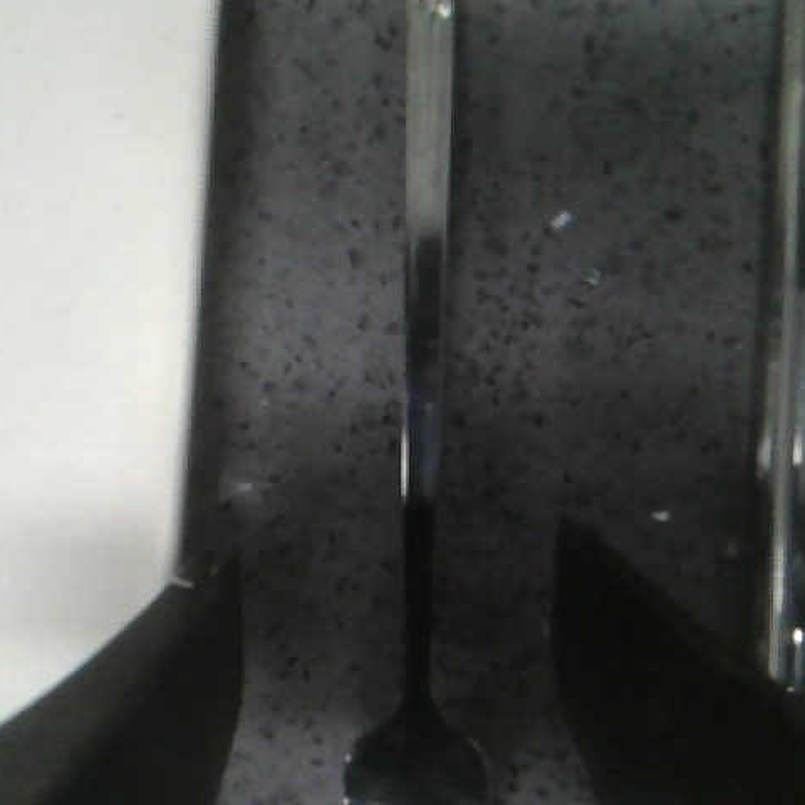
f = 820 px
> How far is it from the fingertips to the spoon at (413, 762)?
1.7 inches
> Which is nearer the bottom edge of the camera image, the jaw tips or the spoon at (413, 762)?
the spoon at (413, 762)
